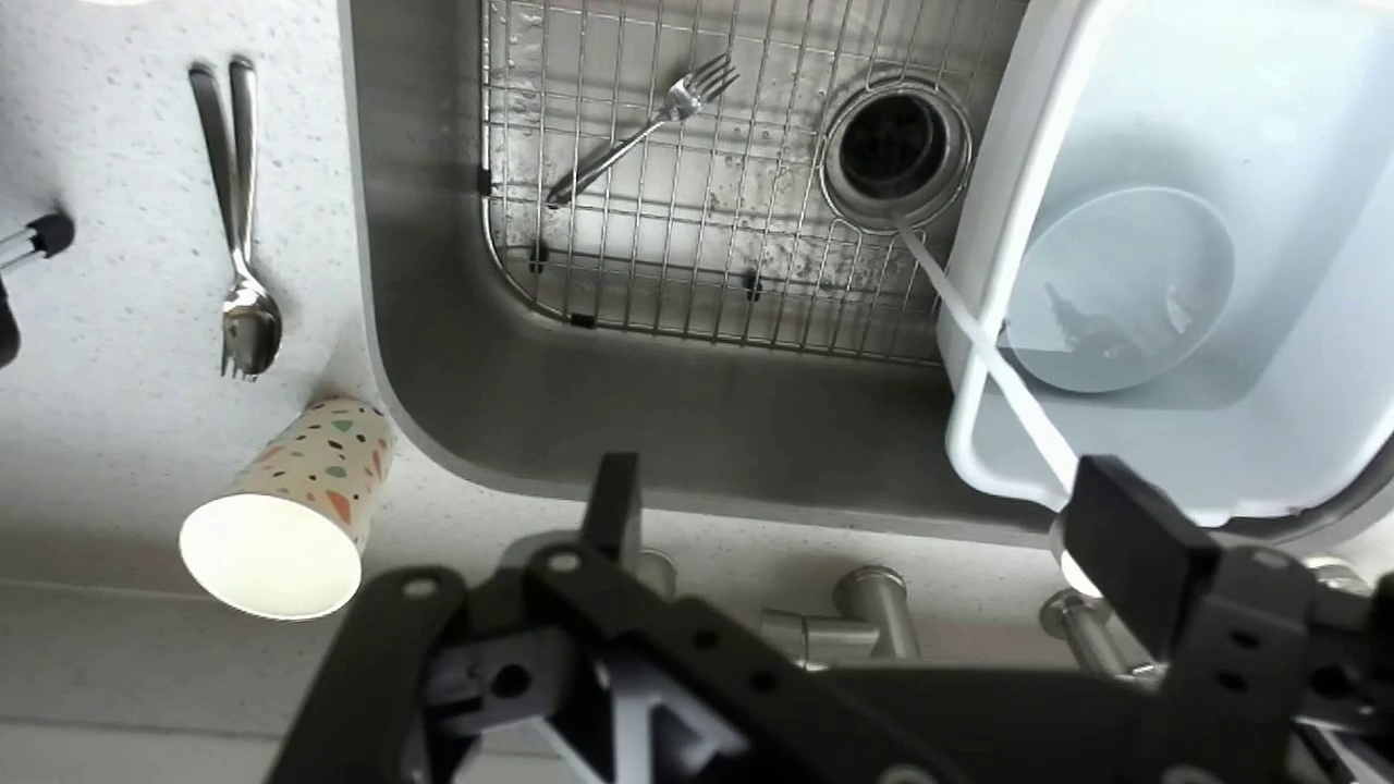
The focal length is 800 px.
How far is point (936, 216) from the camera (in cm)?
67.5
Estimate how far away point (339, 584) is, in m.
0.425
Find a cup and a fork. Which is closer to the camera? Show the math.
Cup: pixel (273, 540), depth ≈ 41.3 cm
Fork: pixel (699, 88), depth ≈ 60.1 cm
Depths: 41.3 < 60.1
Closer to the camera: cup
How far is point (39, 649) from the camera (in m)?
0.531
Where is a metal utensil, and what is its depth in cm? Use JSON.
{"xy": [248, 303], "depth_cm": 44.1}
